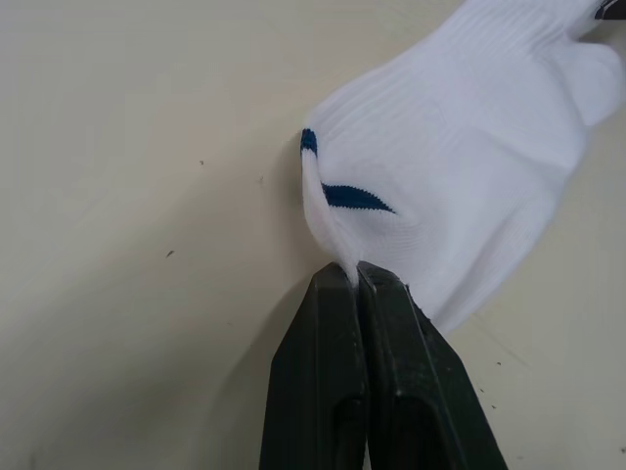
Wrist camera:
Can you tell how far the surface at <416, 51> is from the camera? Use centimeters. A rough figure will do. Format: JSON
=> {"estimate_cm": 13}
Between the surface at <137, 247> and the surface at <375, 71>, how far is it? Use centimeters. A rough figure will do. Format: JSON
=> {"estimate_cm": 9}
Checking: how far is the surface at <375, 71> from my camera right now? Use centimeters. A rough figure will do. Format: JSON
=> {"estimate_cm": 12}
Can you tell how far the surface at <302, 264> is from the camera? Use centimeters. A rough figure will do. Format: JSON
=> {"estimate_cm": 11}
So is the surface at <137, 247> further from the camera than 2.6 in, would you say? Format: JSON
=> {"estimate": true}
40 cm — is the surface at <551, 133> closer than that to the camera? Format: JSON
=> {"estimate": true}
